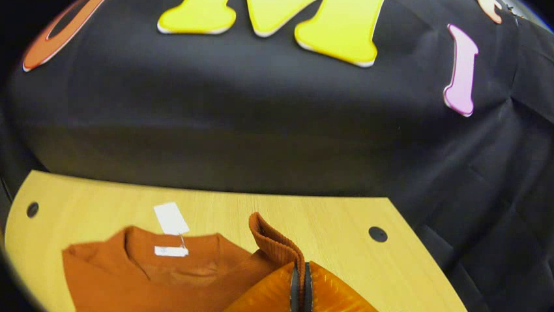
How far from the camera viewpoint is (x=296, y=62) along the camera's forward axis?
11.42 inches

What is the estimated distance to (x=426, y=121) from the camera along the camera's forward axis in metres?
0.388

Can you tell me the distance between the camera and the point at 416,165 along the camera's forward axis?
47.7 cm

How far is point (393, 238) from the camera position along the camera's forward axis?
1.329ft

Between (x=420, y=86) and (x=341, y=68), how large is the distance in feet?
0.615

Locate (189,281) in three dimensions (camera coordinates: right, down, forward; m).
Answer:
(-0.139, 0.202, 0.238)

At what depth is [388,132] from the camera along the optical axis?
0.393 metres

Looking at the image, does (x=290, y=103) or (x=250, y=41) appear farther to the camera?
(x=290, y=103)

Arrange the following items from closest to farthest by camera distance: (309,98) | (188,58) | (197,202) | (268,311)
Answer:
(268,311) < (188,58) < (309,98) < (197,202)

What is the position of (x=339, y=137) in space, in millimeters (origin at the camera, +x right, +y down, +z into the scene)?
(119, -42, 384)

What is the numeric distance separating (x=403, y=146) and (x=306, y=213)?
0.290 meters

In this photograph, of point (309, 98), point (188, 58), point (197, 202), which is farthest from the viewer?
point (197, 202)

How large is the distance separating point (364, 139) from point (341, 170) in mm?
95

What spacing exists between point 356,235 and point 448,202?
22.51 inches

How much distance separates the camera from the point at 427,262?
1.116 feet

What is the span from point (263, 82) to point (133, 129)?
0.237m

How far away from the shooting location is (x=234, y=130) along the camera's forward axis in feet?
1.117

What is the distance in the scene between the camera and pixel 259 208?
16.78 inches

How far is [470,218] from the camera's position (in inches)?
20.28

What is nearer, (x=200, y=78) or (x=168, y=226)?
(x=200, y=78)

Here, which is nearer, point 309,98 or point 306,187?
point 309,98

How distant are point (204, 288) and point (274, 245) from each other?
196mm

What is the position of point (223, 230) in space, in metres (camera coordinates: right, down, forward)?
(-0.102, 0.151, 0.356)
